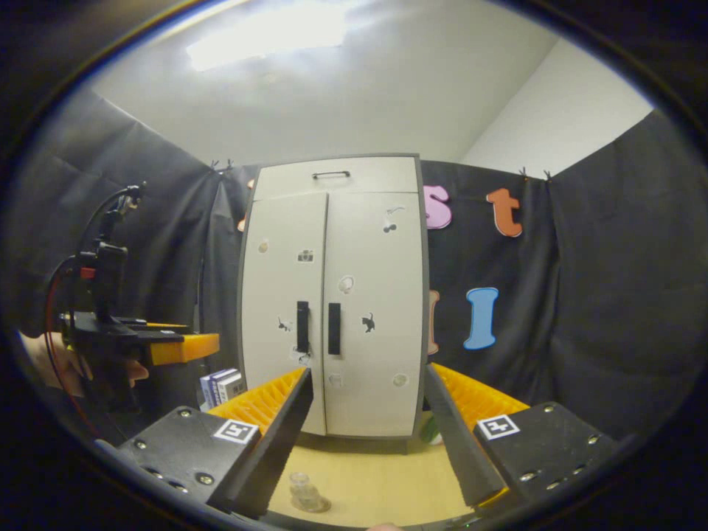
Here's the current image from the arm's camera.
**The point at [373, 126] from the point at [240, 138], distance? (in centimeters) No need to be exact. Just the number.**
141

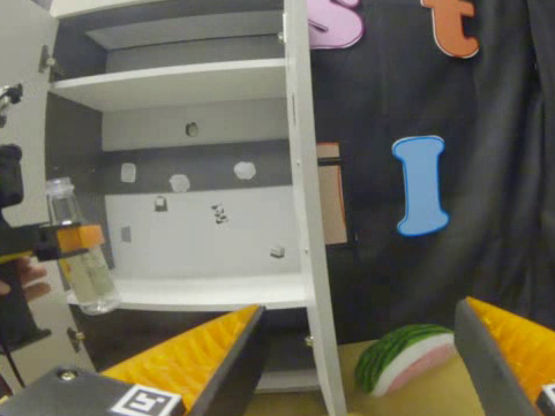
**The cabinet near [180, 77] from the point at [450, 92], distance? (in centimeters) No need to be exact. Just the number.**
79

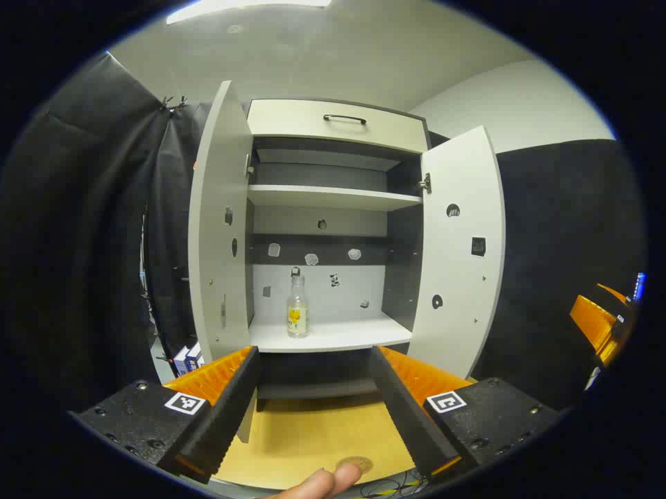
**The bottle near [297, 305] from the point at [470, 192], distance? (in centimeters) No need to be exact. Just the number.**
51

